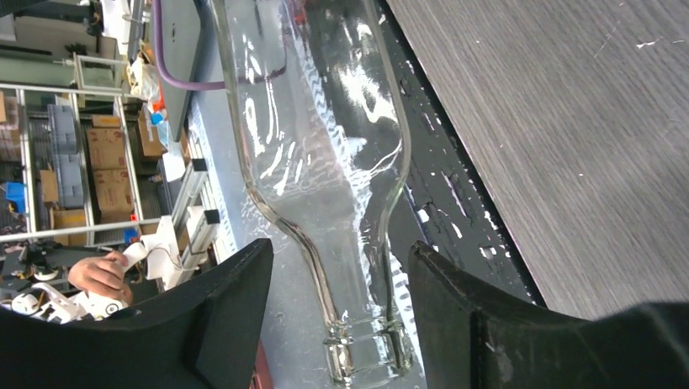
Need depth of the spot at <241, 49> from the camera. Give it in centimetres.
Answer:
~14.5 cm
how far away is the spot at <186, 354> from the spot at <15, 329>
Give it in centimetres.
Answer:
~3.5 cm
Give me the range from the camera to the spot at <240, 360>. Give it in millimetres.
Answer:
~100 mm
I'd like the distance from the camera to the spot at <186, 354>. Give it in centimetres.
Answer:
~6.7 cm
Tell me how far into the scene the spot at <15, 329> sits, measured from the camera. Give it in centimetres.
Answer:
~3.6 cm
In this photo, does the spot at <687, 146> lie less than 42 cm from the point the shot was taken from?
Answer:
yes
